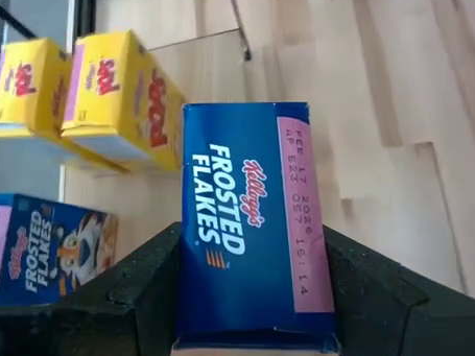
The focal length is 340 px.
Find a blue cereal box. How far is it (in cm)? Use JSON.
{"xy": [257, 304], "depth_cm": 8.1}
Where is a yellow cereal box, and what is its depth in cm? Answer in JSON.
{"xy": [122, 120], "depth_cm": 20.9}
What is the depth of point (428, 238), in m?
0.290
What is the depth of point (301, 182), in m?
0.090
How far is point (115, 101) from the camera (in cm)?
20.6
